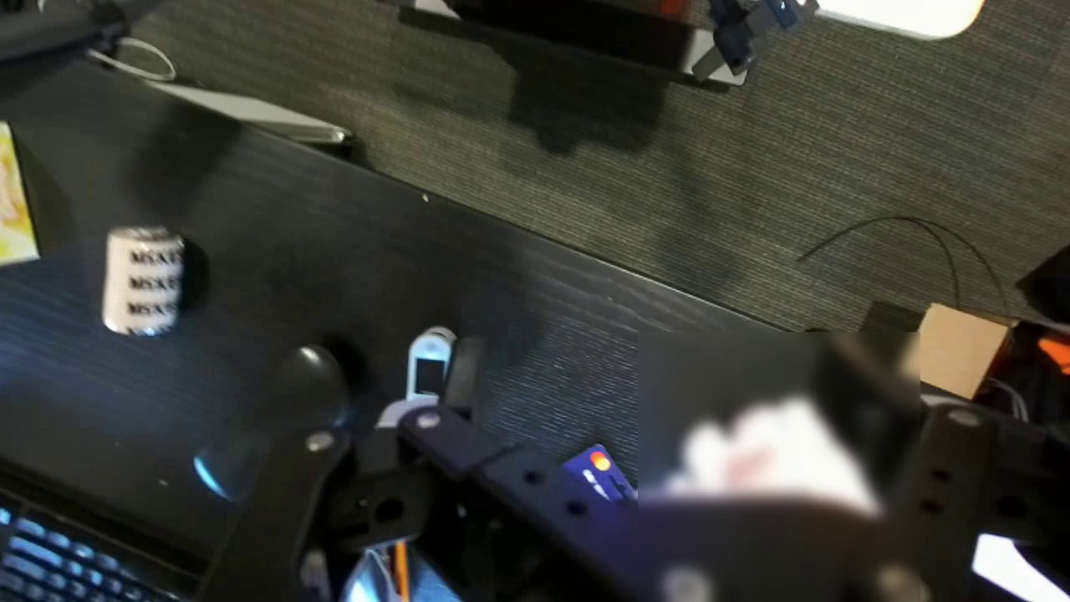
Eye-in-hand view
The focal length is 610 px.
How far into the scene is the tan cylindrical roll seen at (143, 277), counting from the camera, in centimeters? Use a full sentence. The estimated depth of the tan cylindrical roll seen at (143, 277) from the camera is 48.2 centimeters.
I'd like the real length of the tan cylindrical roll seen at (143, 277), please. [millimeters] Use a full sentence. Tip to tip, the tan cylindrical roll seen at (143, 277) measures about 85 millimeters.
